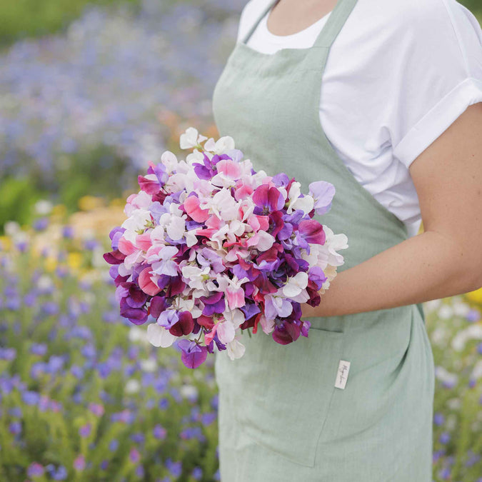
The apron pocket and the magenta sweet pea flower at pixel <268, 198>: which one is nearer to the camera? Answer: the magenta sweet pea flower
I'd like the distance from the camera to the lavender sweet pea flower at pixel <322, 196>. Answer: around 98 cm
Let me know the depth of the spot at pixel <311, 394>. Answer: around 114 cm
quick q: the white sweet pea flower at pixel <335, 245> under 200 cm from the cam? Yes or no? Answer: yes
